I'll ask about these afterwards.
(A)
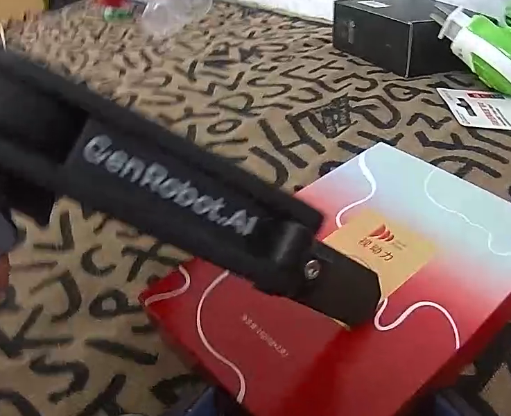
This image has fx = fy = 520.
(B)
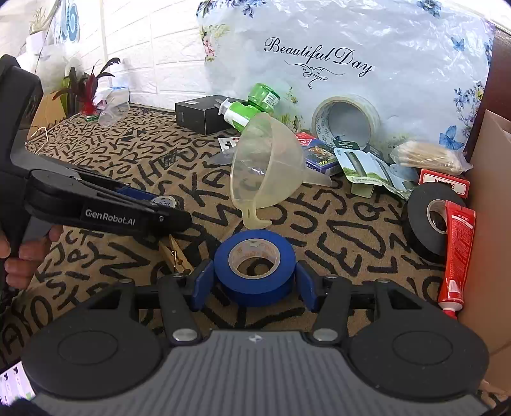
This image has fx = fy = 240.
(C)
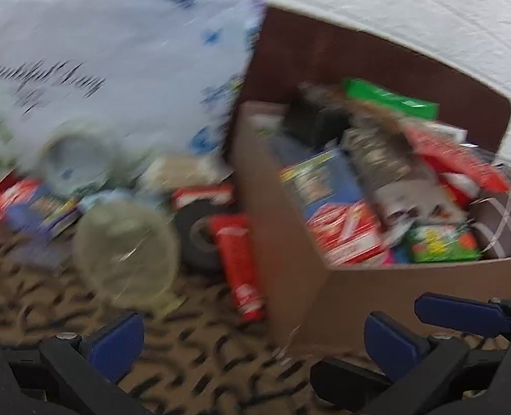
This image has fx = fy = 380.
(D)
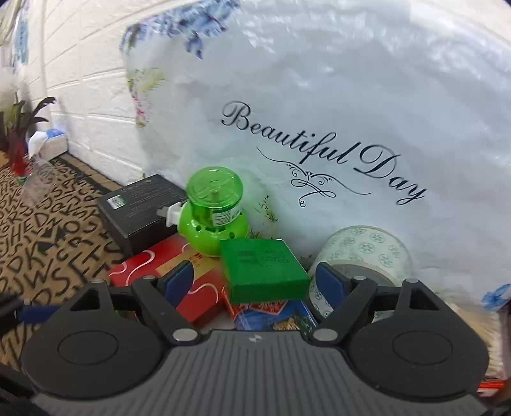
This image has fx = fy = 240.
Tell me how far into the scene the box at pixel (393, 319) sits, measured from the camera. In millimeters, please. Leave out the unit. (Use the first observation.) 155
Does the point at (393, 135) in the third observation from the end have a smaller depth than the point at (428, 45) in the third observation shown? Yep.
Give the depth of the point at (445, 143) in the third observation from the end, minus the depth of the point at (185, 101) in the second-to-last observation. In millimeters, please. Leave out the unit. -188
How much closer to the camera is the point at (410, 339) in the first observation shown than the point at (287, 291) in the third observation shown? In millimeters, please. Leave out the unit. 146
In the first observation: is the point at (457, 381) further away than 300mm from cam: Nope.
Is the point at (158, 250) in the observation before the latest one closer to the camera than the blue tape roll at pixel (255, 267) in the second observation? Nope.
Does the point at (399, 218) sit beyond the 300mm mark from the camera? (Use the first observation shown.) Nope.
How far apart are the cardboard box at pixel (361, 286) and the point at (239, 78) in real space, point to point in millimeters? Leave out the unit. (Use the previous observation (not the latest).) 278
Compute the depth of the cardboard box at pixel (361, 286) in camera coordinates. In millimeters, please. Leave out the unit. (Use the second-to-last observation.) 249
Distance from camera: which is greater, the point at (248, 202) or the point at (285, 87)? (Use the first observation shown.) point at (285, 87)
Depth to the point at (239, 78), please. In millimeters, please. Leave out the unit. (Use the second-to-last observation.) 418
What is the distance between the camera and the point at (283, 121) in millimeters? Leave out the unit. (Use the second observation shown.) 382
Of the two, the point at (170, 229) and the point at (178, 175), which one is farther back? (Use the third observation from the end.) point at (178, 175)
